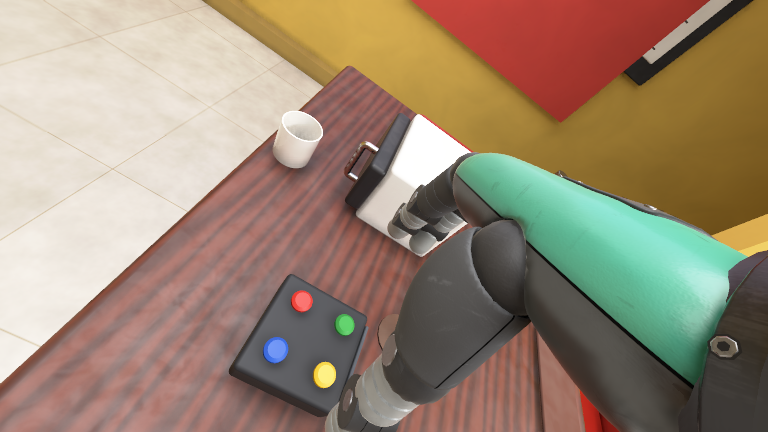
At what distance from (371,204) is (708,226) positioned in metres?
2.915

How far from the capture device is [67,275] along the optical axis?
101.5cm

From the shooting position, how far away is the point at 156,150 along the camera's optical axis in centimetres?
139.3

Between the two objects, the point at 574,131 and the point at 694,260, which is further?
the point at 574,131

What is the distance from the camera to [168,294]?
463 millimetres

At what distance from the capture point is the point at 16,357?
0.868 meters

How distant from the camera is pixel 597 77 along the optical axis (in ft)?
5.955

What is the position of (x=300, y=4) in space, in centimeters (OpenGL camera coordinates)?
(-55.3, 140.0, -203.8)

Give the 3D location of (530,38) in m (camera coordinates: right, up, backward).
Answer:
(0.846, 1.025, -1.778)

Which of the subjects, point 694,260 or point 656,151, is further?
point 656,151

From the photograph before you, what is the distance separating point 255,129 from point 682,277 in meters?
1.933

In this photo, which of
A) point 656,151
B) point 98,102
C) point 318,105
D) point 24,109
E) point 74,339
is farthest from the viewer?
point 656,151

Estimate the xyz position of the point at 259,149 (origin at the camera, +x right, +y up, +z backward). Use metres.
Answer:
(-0.282, 0.151, -0.697)

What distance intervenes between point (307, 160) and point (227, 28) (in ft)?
6.589

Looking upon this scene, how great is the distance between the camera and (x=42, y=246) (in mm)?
1022

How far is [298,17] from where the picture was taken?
2.097 meters

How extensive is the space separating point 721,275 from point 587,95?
2.311 m

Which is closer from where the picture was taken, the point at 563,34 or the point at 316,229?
the point at 316,229

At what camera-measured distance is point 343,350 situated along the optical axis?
489 millimetres

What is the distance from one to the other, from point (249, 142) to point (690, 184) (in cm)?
288.2

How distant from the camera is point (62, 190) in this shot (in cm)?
113.3

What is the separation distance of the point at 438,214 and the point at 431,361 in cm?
10.3

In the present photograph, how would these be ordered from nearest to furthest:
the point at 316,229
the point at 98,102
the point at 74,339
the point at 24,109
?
1. the point at 74,339
2. the point at 316,229
3. the point at 24,109
4. the point at 98,102
